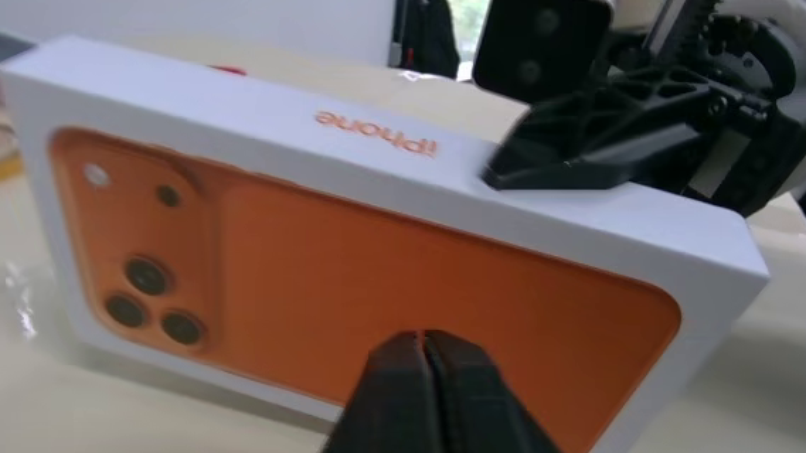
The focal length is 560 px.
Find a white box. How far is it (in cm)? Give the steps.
Position in the image: (332, 225)
Edges: (32, 184), (709, 353)
Span in pixels = sqrt((709 - 32)**2 + (353 - 184)**2) = 698 px
True span ~ 17.3 cm
Depth = focal length * true span / span in pixels = 560 * 17.3 / 698 = 13.9 cm
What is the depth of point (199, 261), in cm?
14.8
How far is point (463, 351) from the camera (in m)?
0.082
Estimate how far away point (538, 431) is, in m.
0.068
